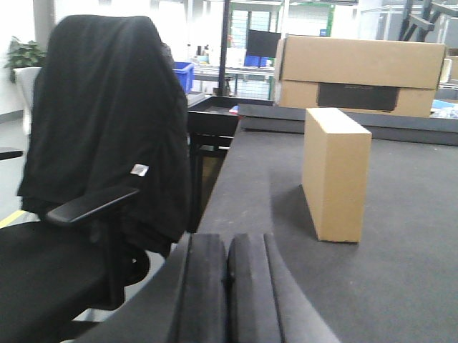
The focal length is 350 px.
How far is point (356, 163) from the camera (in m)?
0.416
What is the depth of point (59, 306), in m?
0.794
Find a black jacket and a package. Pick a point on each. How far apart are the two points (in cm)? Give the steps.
Black jacket: at (108, 158), depth ≈ 95.4 cm
Package: at (336, 175), depth ≈ 42.4 cm
Difference in the image plane ≈ 43.8 cm
Depth difference = 95.4 - 42.4 = 53.0 cm
Total distance = sqrt(difference in the image plane^2 + depth difference^2) = sqrt(43.8^2 + 53.0^2) = 68.8 cm
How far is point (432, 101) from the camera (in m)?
1.032
